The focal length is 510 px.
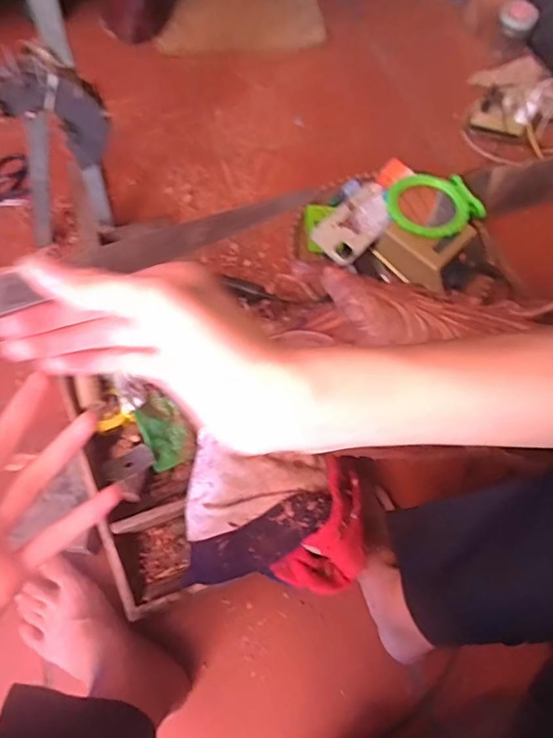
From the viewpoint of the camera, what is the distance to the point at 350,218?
812 mm

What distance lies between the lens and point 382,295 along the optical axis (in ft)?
1.578

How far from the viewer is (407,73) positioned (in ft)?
3.391

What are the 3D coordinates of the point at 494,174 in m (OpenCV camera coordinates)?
(0.346, -0.308, 0.805)

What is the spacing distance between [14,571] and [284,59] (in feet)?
3.497

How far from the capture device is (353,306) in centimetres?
47.6

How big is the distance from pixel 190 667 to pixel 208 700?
0.133 ft

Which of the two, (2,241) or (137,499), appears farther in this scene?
(2,241)

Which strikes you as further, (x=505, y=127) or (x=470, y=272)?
(x=505, y=127)

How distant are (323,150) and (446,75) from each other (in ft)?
1.048

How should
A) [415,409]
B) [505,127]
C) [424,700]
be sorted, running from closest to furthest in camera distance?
[415,409] < [424,700] < [505,127]

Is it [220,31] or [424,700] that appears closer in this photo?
[424,700]

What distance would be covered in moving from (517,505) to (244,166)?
30.90 inches

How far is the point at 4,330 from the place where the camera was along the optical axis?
248 millimetres

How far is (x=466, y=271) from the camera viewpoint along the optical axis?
819 millimetres

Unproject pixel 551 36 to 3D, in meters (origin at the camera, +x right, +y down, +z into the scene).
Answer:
(0.550, -0.666, 1.016)

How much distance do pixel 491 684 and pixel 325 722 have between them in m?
0.191

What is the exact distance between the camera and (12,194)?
0.868 meters

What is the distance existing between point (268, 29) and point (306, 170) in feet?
1.153

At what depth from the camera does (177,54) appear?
3.382 ft

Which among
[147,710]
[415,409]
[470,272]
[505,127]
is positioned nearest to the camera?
[415,409]

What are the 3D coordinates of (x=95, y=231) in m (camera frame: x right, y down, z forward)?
(-0.284, -0.216, 0.796)

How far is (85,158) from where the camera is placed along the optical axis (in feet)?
2.113
